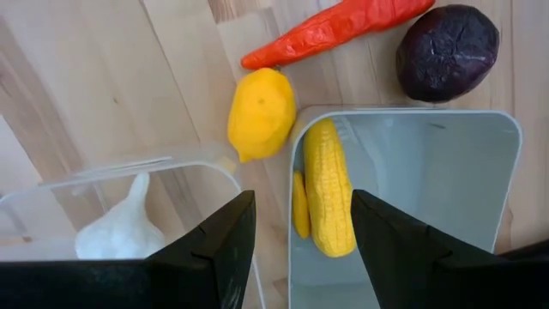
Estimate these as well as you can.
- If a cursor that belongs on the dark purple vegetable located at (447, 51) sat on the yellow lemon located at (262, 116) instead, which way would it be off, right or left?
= left
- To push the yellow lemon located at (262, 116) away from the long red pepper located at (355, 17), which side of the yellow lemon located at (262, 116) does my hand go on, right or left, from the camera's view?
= right
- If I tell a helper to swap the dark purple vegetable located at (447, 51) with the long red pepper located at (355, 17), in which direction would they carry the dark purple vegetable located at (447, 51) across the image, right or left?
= left
